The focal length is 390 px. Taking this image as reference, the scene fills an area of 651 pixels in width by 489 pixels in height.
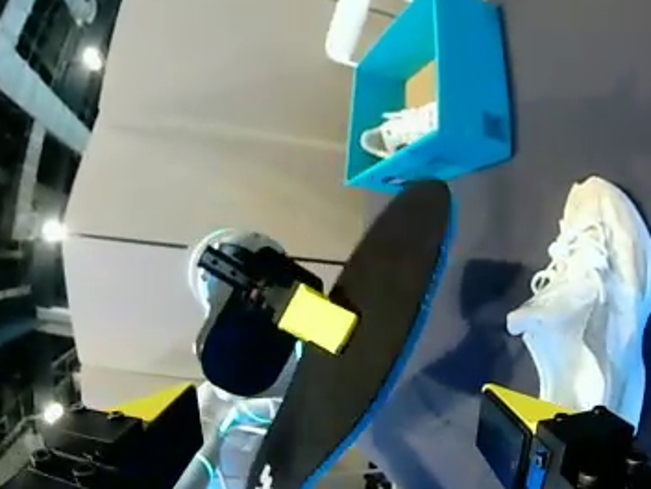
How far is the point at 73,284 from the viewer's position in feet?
5.236

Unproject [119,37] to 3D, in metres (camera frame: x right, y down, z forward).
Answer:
(-1.076, -1.066, 1.606)

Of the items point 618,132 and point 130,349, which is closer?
point 618,132

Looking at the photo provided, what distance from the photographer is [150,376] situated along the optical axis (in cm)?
189.8

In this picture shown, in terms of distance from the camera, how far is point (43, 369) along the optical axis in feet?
17.838

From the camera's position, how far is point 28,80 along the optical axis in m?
3.938

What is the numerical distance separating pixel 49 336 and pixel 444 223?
7.431 m

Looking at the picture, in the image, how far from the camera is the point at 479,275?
58.9 centimetres

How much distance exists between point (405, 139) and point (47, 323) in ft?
22.277

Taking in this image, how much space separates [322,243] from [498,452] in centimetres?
178.8

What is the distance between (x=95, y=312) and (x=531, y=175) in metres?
1.916

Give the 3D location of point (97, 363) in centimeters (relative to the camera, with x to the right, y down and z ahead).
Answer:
(-125.0, 64.1, 179.0)

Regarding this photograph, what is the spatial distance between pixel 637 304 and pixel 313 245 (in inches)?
63.90

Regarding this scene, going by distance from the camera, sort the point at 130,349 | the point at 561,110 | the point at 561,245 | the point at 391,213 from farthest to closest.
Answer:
the point at 130,349 → the point at 561,110 → the point at 561,245 → the point at 391,213

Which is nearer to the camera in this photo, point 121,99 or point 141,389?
point 121,99

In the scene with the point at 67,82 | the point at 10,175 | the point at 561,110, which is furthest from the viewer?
the point at 67,82

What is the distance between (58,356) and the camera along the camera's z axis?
5.548 m

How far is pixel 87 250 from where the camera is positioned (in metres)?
1.561

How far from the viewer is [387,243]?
19.4cm

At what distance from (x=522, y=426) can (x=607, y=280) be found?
29.5 centimetres

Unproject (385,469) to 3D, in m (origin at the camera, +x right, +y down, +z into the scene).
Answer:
(0.135, 0.521, 0.788)

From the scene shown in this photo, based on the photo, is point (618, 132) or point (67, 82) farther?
point (67, 82)

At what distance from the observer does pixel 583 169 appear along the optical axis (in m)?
0.402
